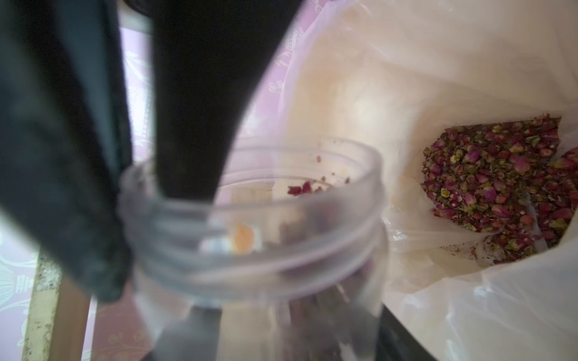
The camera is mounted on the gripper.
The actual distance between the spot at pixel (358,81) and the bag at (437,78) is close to 7.3 centimeters.
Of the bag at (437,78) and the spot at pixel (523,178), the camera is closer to the bag at (437,78).
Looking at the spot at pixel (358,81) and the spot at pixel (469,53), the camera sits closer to the spot at pixel (469,53).
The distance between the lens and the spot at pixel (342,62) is 17.7 centimeters.
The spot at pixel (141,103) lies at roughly 36.3 centimeters from the camera.
